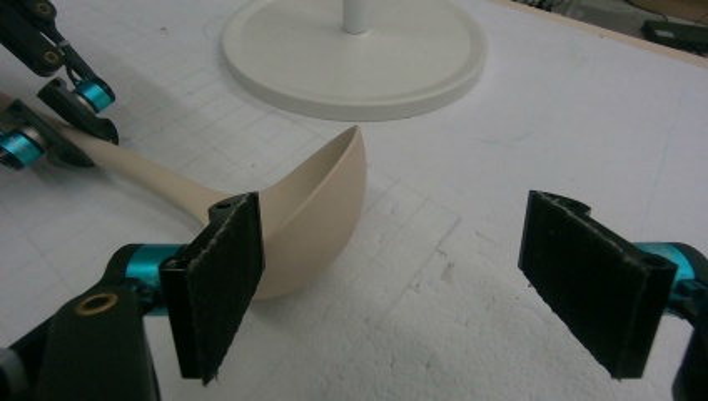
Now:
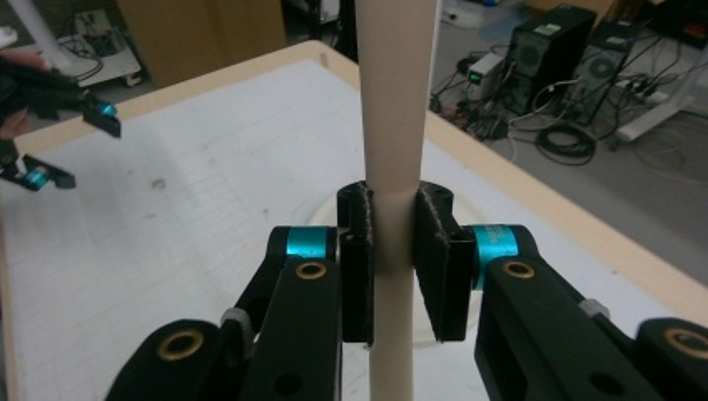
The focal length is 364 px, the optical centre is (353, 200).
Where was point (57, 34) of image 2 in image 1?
out of view
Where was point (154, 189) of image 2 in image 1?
out of view
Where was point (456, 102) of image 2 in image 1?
hidden
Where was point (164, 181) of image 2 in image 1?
out of view
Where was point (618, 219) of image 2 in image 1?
hidden
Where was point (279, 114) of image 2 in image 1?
out of view
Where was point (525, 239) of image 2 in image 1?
on the gripper
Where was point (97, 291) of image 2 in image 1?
out of view
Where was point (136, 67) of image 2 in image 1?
out of view
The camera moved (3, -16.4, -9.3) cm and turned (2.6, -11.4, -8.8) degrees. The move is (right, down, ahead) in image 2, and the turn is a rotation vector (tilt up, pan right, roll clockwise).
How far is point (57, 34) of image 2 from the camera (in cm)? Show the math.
In image 1: out of view, so can't triangulate
Estimated depth ≈ 211.1 cm
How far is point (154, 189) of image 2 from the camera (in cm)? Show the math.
In image 1: out of view, so can't triangulate
Estimated depth ≈ 46.5 cm
